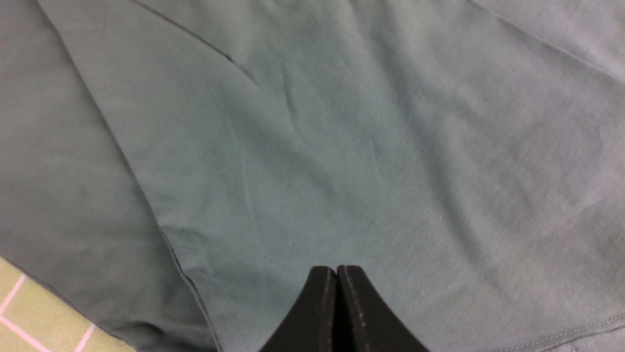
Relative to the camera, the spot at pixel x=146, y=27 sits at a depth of 10 in.
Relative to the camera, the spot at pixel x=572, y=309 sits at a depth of 7 in.
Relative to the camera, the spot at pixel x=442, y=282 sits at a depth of 8 in.
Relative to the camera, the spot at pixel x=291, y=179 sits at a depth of 9 in.
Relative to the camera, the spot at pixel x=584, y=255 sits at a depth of 8 in.
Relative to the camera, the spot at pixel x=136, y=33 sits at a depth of 10 in.
